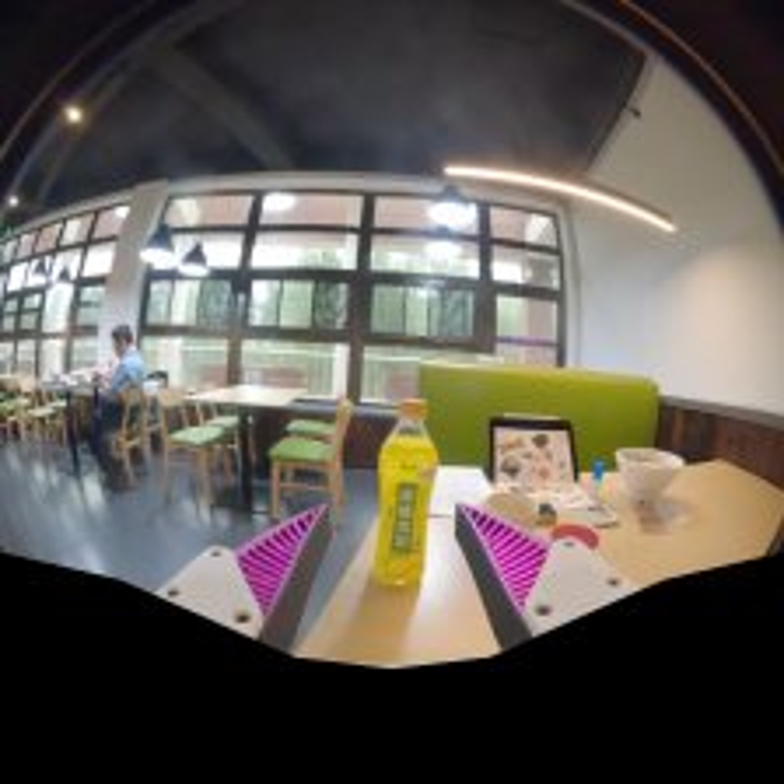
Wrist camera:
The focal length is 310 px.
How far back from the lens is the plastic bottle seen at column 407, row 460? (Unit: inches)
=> 11.6 inches.
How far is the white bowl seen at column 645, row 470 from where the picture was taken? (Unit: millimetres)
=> 447 millimetres.
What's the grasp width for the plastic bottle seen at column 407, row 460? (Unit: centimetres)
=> 5.0 centimetres.
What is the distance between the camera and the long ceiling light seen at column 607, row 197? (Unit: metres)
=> 0.860 metres.
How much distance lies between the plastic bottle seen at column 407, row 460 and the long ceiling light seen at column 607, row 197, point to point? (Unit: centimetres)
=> 141.1 centimetres.
